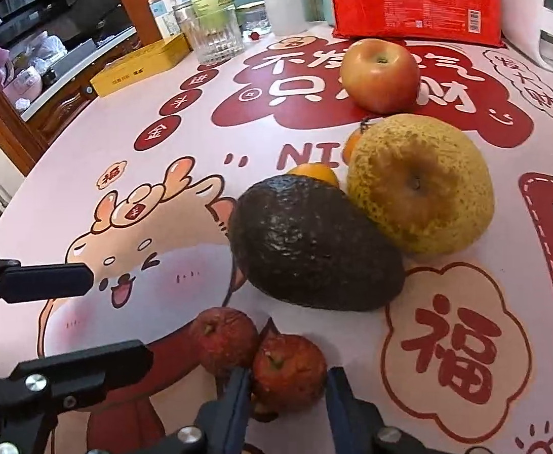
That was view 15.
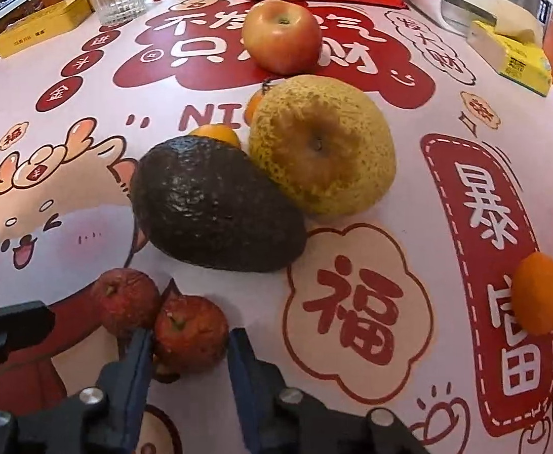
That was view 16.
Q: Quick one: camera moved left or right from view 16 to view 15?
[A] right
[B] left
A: [B]
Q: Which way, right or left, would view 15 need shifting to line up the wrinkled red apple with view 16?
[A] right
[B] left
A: [B]
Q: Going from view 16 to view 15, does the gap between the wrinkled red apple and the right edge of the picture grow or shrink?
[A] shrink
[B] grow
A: [A]
